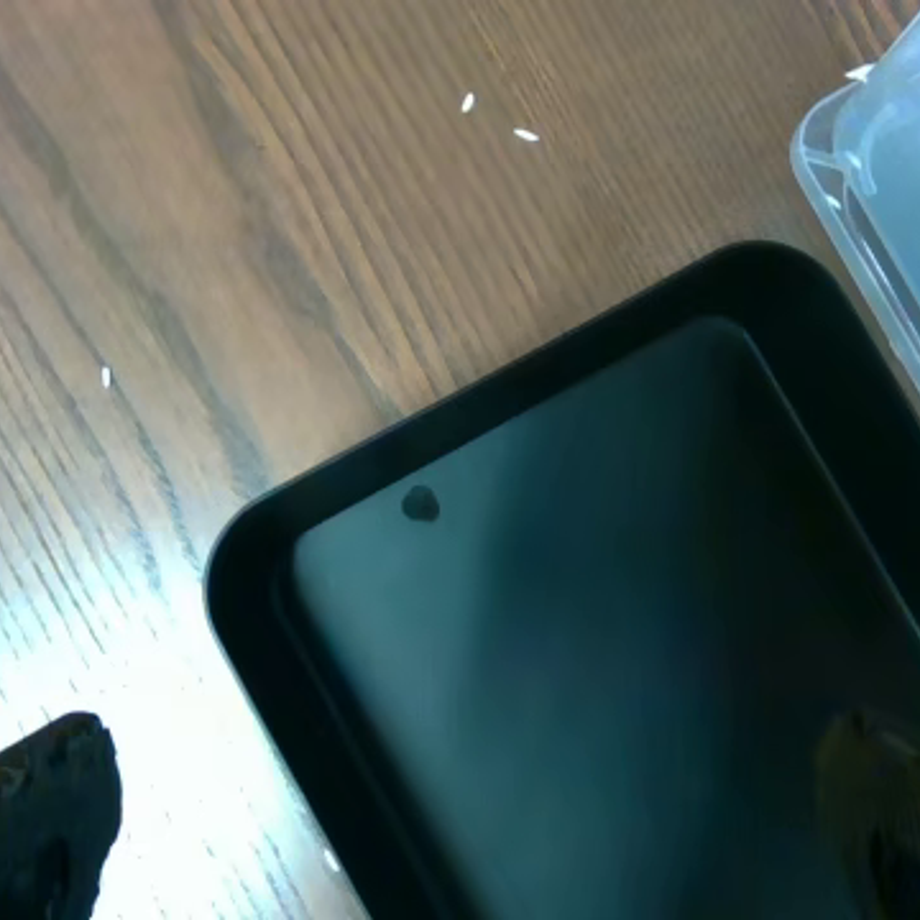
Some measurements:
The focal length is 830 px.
If we only count the gripper's forward direction, how far is the black tray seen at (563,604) from the fingertips?
13.7 centimetres.

The gripper must shift which way to line up with the black tray, left or right?
Right.

